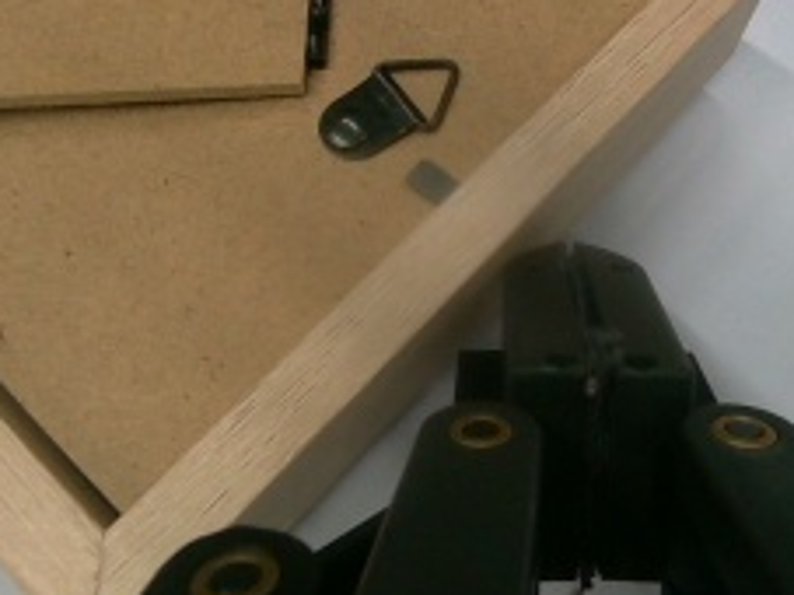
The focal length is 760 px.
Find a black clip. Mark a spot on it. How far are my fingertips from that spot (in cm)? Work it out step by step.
Where the fingertips would meet: pixel (552, 320), depth ~ 11.2 cm
Black clip: pixel (372, 113), depth ~ 10.1 cm
Ahead = object depth - fingertip depth = 10.1 - 11.2 = -1.1 cm
Right of the fingertips ~ -2.5 cm
Down from the fingertips ~ -2.8 cm
Straight-line distance = sqrt(ahead**2 + right**2 + down**2) = sqrt((-1.1)**2 + (-2.5)**2 + (-2.8)**2) = 3.9 cm
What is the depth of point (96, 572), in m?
0.076
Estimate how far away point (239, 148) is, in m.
0.101
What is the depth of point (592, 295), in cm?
8.5
